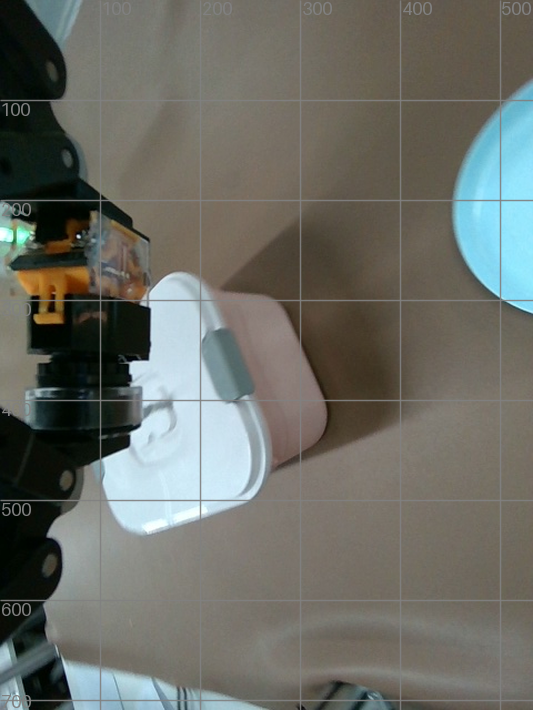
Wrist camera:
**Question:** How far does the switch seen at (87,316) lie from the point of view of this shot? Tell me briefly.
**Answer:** That's 11.9 centimetres.

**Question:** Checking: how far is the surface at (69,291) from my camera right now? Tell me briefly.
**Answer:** Depth: 11.9 centimetres.

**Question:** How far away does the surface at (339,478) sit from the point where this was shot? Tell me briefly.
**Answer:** Estimated at 50.5 centimetres.

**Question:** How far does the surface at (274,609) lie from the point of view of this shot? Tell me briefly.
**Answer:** It's 60.9 centimetres away.

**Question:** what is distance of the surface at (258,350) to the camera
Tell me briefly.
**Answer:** Its depth is about 43.7 centimetres.

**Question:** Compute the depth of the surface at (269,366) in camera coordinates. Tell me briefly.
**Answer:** Close to 43.7 centimetres.

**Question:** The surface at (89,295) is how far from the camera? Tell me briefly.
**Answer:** Looks like 11.9 centimetres.

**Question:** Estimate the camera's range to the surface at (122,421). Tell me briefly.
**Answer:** 13.1 centimetres.

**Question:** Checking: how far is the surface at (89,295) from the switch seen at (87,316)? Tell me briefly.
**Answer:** I get 0.6 centimetres.

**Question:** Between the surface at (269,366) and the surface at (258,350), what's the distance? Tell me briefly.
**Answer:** approx 2.0 centimetres

